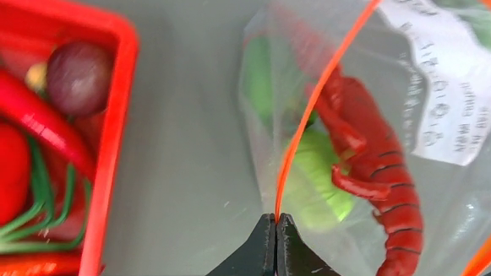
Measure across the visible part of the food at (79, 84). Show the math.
True span ≈ 6.0 cm
Opposite edges: (79, 41), (79, 115)
Apparent span = 115 − 41 = 74 px
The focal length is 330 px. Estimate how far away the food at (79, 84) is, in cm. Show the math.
Depth = focal length × true span / apparent span = 330 × 6.0 / 74 = 26.8 cm
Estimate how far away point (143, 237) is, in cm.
34.2
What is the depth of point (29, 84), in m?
0.286
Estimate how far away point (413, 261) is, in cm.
19.6
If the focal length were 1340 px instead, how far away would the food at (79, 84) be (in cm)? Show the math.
Depth = focal length × true span / apparent span = 1340 × 6.0 / 74 = 108.6 cm
